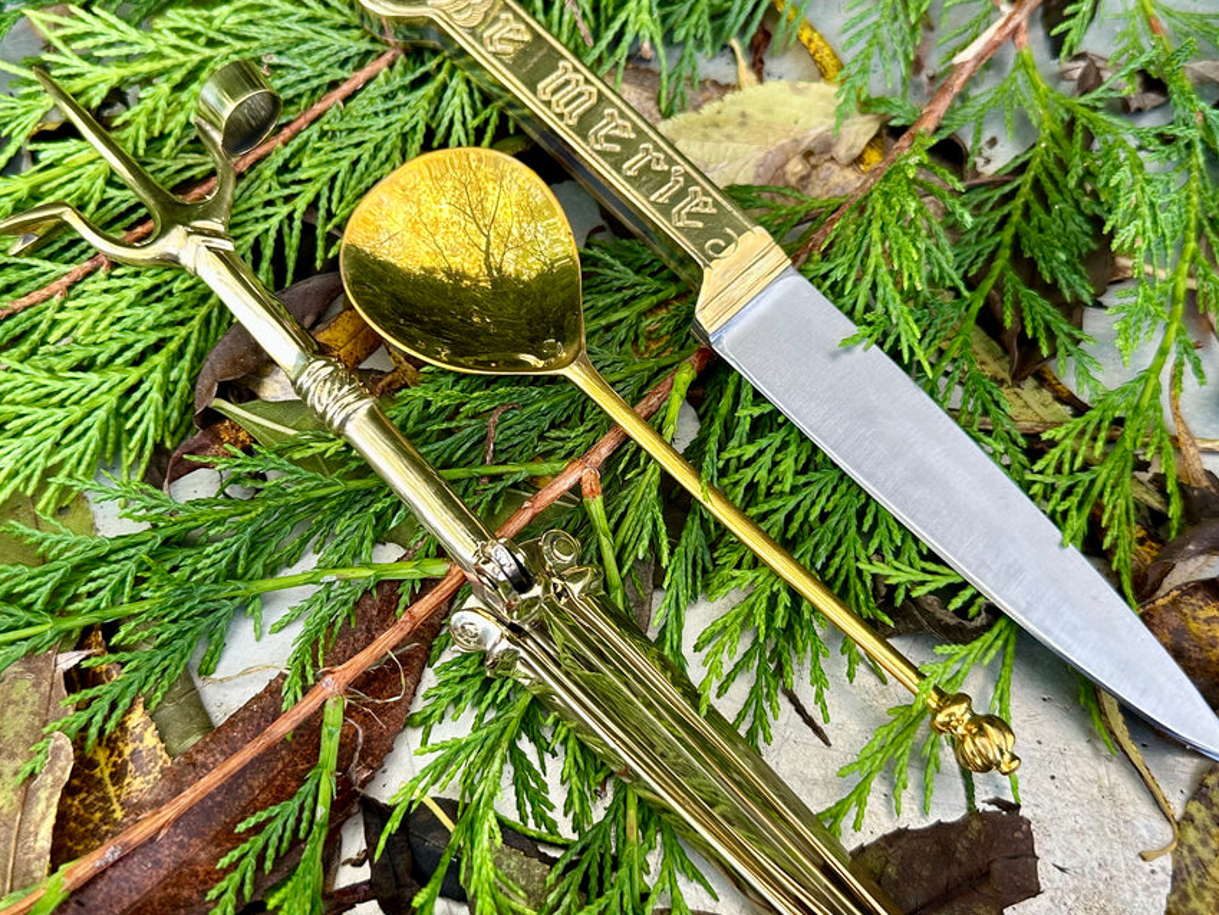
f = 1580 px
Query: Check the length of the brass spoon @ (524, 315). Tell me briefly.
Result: around 15.2 cm
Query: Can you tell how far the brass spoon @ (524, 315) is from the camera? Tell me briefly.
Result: Depth: 28.0 cm.
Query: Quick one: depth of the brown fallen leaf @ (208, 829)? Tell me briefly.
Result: Looks like 26.1 cm.
